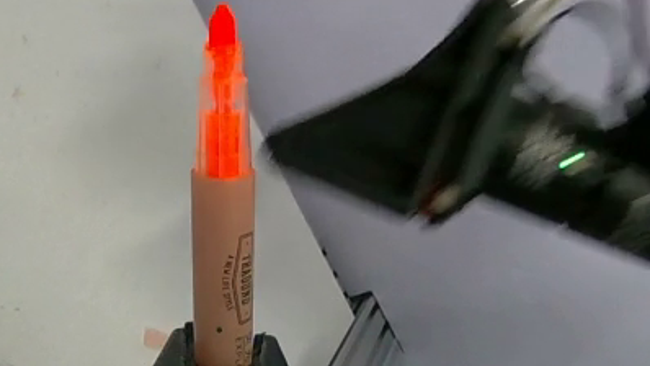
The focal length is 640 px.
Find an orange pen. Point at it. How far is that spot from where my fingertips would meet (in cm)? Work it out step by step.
Where the fingertips would meet: at (233, 346), depth ≈ 14.9 cm
Orange pen: at (222, 175), depth ≈ 10.5 cm
Forward = object depth - fingertip depth = 10.5 - 14.9 = -4.4 cm
Right of the fingertips ≈ 0.0 cm
Down from the fingertips ≈ -3.3 cm
Distance = √(forward² + right² + down²) = √((-4.4)² + 0.0² + (-3.3)²) = 5.5 cm
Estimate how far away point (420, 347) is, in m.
0.81
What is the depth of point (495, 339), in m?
0.76
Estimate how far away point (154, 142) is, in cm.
53.3
